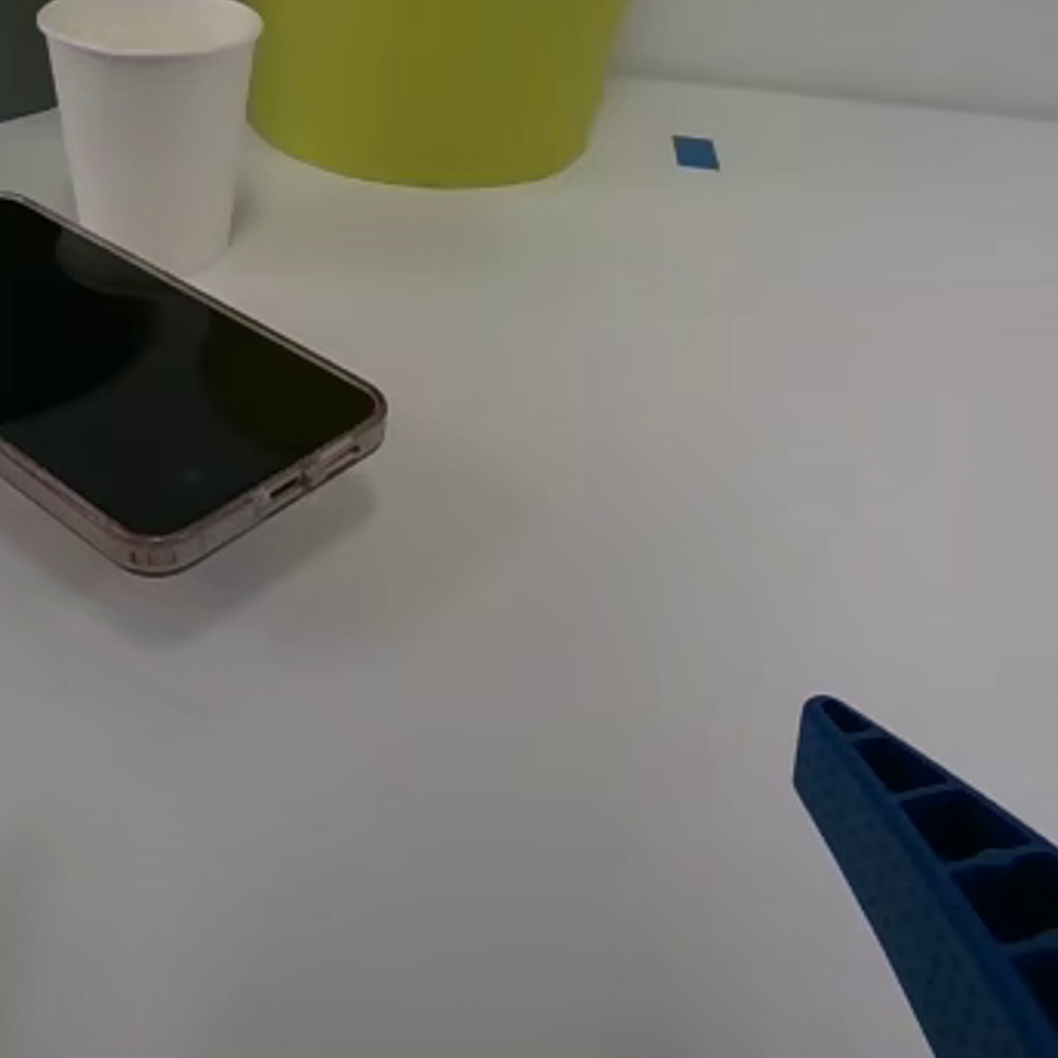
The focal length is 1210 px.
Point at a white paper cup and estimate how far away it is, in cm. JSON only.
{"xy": [155, 109], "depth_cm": 37.3}
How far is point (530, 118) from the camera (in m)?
0.49
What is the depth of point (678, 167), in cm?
53.7
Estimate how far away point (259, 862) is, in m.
0.23
